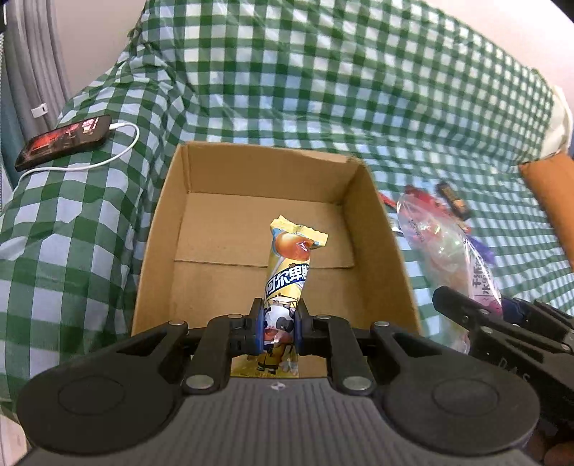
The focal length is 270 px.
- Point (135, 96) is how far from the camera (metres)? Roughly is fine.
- ~0.38 m
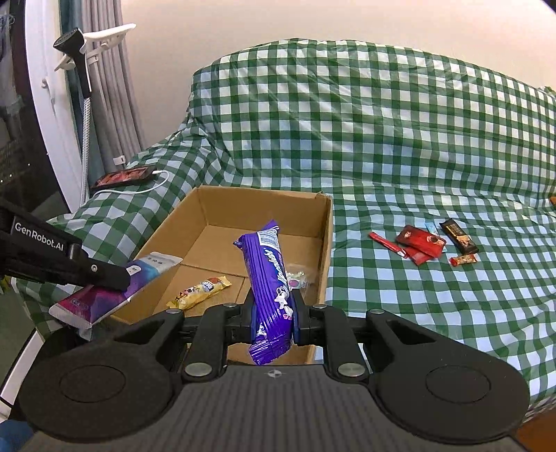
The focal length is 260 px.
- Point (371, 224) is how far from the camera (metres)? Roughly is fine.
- ~0.58 m
